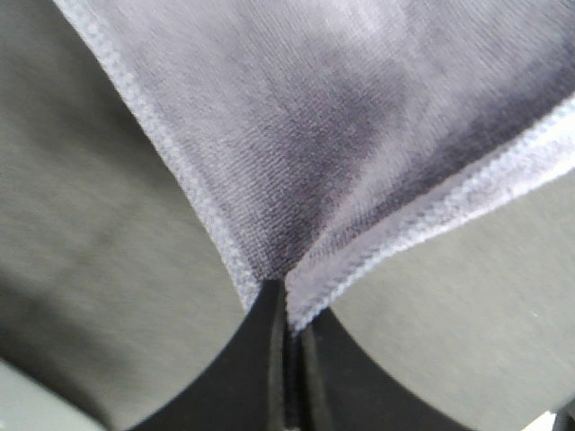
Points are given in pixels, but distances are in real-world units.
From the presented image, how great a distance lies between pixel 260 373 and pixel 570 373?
25.2 centimetres

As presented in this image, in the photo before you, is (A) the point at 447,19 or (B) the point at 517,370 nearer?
(A) the point at 447,19

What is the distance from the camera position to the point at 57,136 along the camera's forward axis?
16.3 centimetres

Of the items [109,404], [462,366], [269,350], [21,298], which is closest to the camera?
[269,350]

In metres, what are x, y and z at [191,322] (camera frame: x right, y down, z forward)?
(-0.043, 0.058, 0.204)

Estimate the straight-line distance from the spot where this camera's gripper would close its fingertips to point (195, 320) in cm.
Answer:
9.6

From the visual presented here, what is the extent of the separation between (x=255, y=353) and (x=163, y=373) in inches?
6.01

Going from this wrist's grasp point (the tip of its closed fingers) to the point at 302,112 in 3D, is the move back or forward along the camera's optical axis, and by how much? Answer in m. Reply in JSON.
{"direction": "forward", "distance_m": 0.034}

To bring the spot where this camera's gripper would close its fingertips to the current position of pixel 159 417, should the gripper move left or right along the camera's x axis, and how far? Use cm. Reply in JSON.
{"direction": "left", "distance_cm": 1.7}

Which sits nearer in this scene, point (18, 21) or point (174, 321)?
point (18, 21)

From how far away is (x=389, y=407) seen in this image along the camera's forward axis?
6.4 centimetres

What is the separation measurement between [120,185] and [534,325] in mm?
214

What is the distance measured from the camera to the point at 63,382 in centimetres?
20.7

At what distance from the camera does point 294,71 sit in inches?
6.06

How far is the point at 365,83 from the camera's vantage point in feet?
0.513

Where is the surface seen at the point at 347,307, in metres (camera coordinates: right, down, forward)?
(0.029, 0.053, 0.211)

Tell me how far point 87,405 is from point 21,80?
0.152 meters

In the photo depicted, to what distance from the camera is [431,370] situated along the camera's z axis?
23.6 cm

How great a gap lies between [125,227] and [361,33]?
118 millimetres

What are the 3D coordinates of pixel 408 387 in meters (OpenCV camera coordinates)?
(0.066, 0.102, 0.239)

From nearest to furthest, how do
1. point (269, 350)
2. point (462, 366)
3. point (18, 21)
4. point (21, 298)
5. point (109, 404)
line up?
point (269, 350), point (18, 21), point (21, 298), point (109, 404), point (462, 366)

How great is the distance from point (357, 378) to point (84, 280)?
15.0 cm

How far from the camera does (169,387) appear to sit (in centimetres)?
21.7

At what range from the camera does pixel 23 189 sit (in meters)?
0.169

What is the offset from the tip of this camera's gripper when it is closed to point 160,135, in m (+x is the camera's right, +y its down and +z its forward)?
(-0.042, -0.052, 0.028)

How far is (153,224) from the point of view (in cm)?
18.2

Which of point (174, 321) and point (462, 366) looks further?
point (462, 366)
